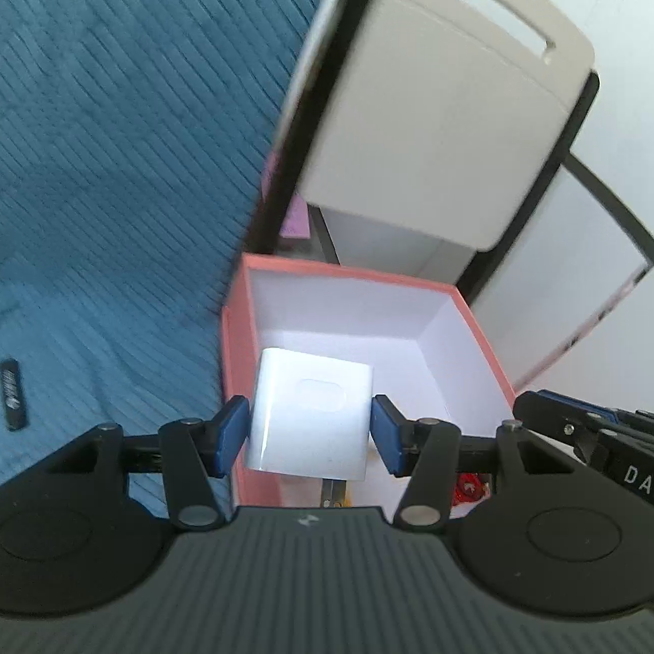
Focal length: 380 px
<question>open gripper how much for the white charger? (Unit: centimeters)</question>
<answer>Roughly 4.4 centimetres</answer>
<question>Quick one: depth of the white charger? (Unit: centimeters)</question>
<answer>Roughly 13.9 centimetres</answer>
<question>Please report the distance between the lens and the pink box. (Unit: centimeters)</question>
<answer>Roughly 53.1 centimetres</answer>
